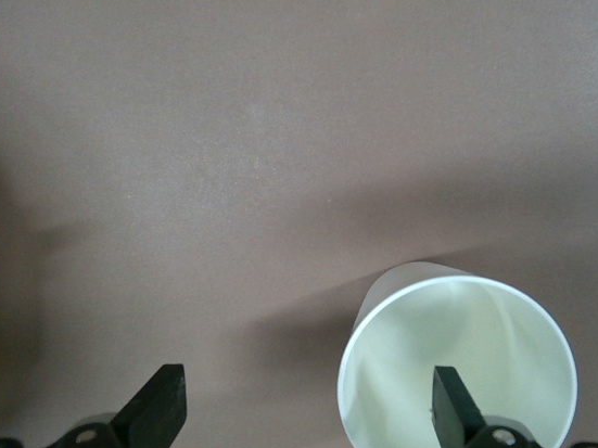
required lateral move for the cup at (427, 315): right
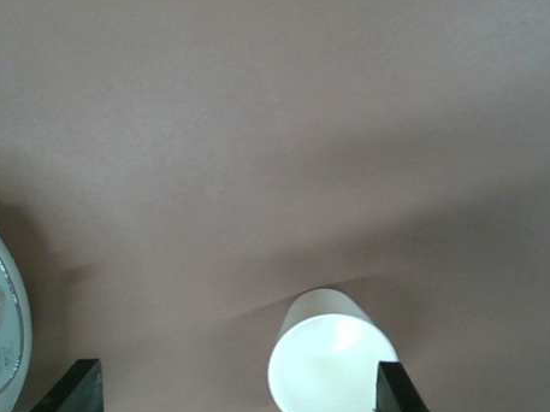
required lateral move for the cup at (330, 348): right
